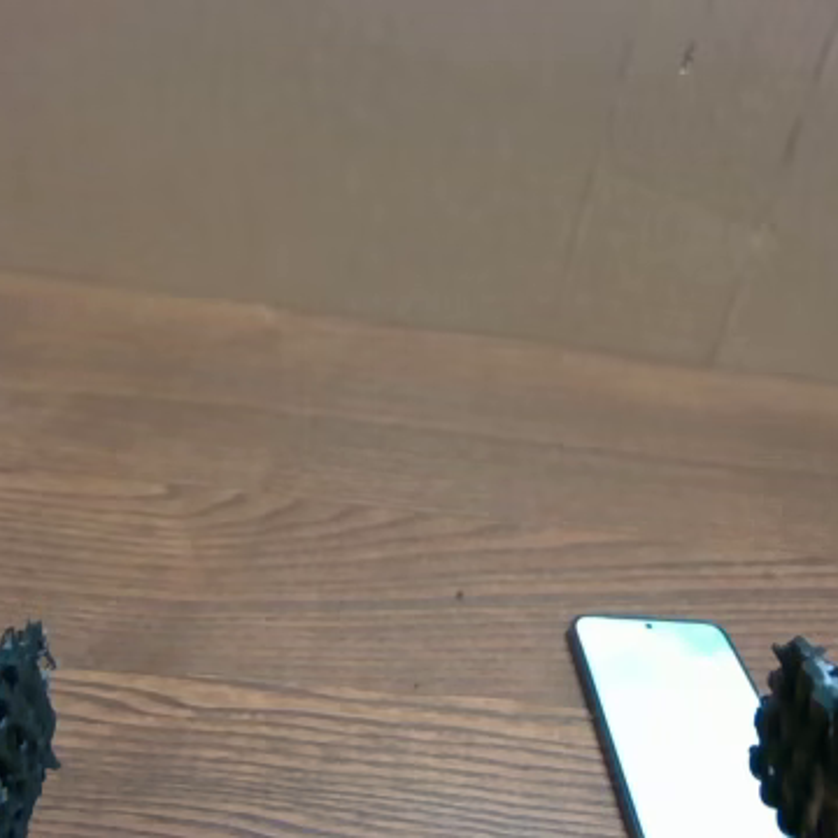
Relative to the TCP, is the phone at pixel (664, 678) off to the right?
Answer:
Yes
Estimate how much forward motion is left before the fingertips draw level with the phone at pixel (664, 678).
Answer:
The phone at pixel (664, 678) is 0.169 m ahead.
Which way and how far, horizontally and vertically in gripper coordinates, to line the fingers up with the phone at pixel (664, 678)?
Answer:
It's 0.106 m right and 0.167 m down.
